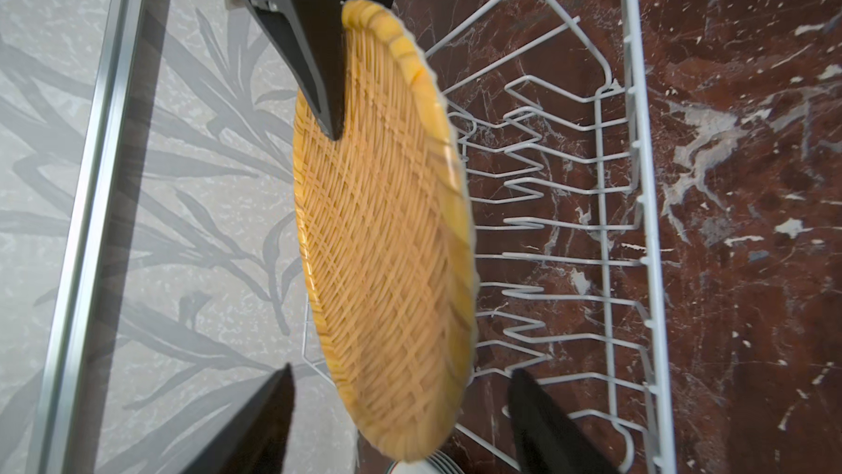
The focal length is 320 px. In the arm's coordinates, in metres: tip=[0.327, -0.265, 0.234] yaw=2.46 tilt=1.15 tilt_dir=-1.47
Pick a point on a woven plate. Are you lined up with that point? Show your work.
Woven plate: pixel (385, 224)
Where the gripper would land if lowered vertically: (681, 329)
Gap right in the image ≈ -0.030 m
Gap up in the image ≈ 0.051 m
Image right, in the arm's axes = (cos(yaw), sin(yaw)) = (cos(2.46), sin(2.46)) = (-0.777, 0.630)
Image up, in the arm's axes = (-sin(yaw), cos(yaw)) = (-0.630, -0.777)
Move = gap right * image right + gap up * image up = -0.030 * (-0.777, 0.630) + 0.051 * (-0.630, -0.777) = (-0.009, -0.059) m
Target = tip + move = (0.327, -0.265) + (-0.009, -0.059) = (0.318, -0.324) m
Length of the move = sqrt((-0.009)^2 + (-0.059)^2) = 0.060 m
Lined up (within 0.02 m)? 0.060 >= 0.02, so no
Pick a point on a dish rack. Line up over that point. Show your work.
Dish rack: pixel (544, 171)
Where the gripper would land if lowered vertically: (681, 329)
Gap right in the image ≈ -0.084 m
Gap up in the image ≈ 0.130 m
Image right, in the arm's axes = (cos(yaw), sin(yaw)) = (cos(2.46), sin(2.46)) = (-0.777, 0.630)
Image up, in the arm's axes = (-sin(yaw), cos(yaw)) = (-0.630, -0.777)
Move = gap right * image right + gap up * image up = -0.084 * (-0.777, 0.630) + 0.130 * (-0.630, -0.777) = (-0.017, -0.154) m
Target = tip + move = (0.327, -0.265) + (-0.017, -0.154) = (0.310, -0.419) m
Length of the move = sqrt((-0.017)^2 + (-0.154)^2) = 0.155 m
Lined up already (within 0.02 m)? 0.155 >= 0.02, so no
